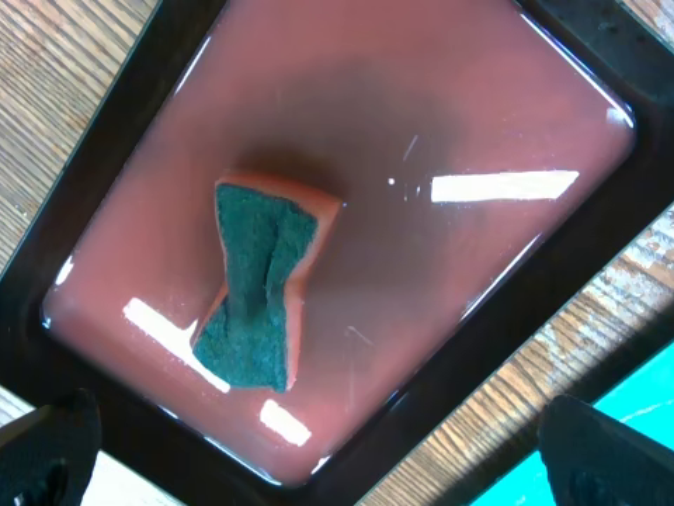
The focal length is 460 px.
<question>the depth at the spot at pixel [579, 239] in centimetres?</question>
<answer>19.6</answer>
<question>What's the distance to the spot at pixel [604, 163] from the camera position in centimetres?</question>
<answer>19.9</answer>
<question>am i right that the spot at pixel [594, 85] is further from camera than the spot at pixel [552, 322]</question>
<answer>No</answer>
<question>How far is the spot at pixel [591, 201] from where the picture was taken in centimetres?</question>
<answer>20.2</answer>
<question>What's the camera depth reading for the spot at pixel [233, 280] in centimetres?</question>
<answer>19.7</answer>
<question>Need depth of the spot at pixel [510, 347] from the camera. (Unit: centimetres)</question>
<answer>19.1</answer>
<question>How far do you reckon the spot at pixel [604, 163] is from the spot at pixel [594, 85] in centimetres?</question>
<answer>3.3</answer>
